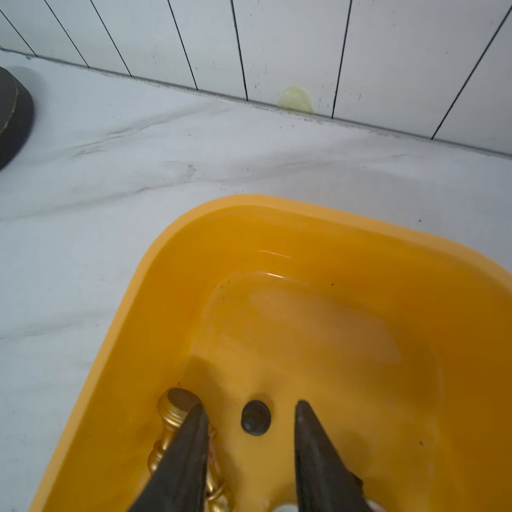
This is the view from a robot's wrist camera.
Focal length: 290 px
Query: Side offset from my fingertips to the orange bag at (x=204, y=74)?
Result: Orange bag not found.
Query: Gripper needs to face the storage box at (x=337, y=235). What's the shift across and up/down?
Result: 0.039 m to the right; 0.038 m up.
